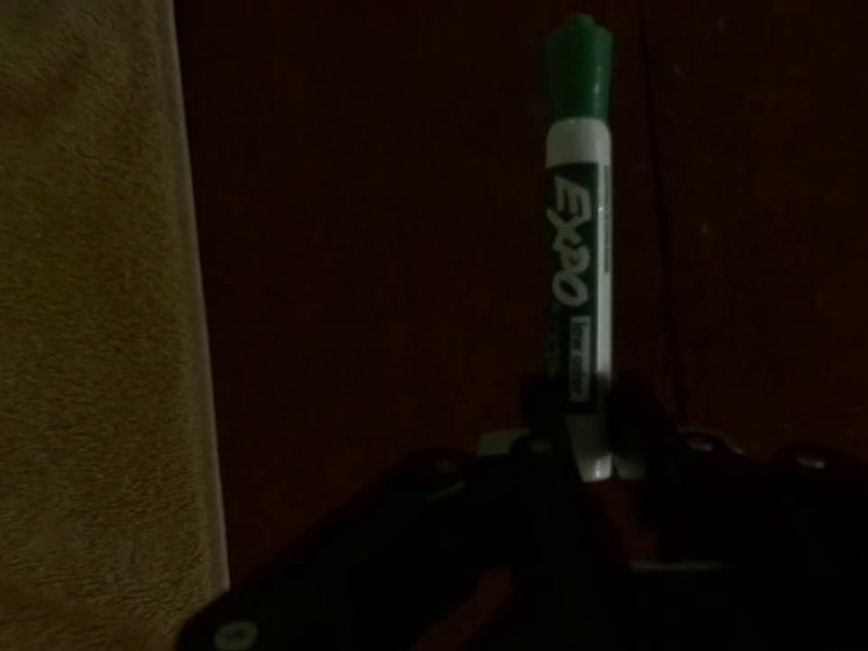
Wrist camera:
Measured from the camera, the green-capped Expo marker at (580, 42) is six inches away.
The distance between the lens and the dark green label at (576, 197) is six inches.
